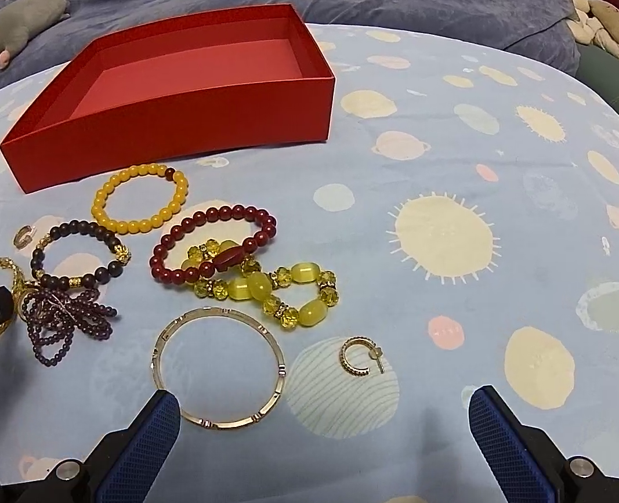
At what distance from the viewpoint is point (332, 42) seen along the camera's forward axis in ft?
1.280

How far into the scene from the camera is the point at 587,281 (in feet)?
0.605

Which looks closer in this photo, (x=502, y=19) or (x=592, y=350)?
(x=592, y=350)

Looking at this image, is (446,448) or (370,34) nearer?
(446,448)

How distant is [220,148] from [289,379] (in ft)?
0.536

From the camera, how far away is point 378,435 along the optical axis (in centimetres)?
13.1

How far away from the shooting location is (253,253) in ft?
0.618

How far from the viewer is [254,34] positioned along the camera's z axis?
14.75 inches

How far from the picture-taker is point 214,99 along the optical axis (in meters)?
0.208

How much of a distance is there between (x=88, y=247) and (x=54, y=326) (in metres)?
0.055

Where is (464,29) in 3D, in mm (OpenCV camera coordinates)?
(417, -637, 798)

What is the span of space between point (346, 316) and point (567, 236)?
0.577ft

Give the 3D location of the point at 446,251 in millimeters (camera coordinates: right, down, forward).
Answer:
(77, -1, 193)

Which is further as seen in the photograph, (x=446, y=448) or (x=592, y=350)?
(x=592, y=350)

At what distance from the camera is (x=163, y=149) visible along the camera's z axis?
8.90 inches

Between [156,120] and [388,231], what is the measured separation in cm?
16.3

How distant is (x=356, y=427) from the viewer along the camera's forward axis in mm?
134

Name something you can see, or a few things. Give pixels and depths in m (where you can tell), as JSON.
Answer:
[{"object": "light blue cloth", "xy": [497, 228], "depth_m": 0.206}, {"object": "yellow crystal bracelet", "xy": [277, 289]}, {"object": "red bead bracelet", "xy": [228, 256]}, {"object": "thin metal bangle", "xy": [222, 364]}, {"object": "empty red box", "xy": [184, 96], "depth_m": 0.201}, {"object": "dark bead bracelet", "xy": [82, 254]}]
